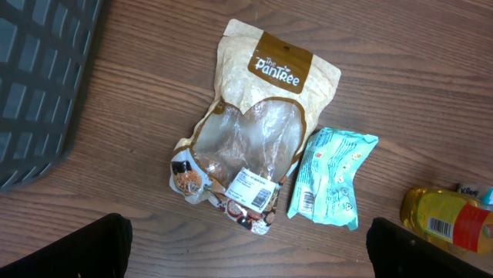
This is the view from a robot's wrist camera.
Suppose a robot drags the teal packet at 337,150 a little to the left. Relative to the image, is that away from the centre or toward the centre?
Toward the centre
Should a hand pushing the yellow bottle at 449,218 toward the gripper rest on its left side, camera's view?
No
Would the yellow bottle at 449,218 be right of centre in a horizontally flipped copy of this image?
No
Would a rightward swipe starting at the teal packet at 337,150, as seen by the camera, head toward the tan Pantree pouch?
No
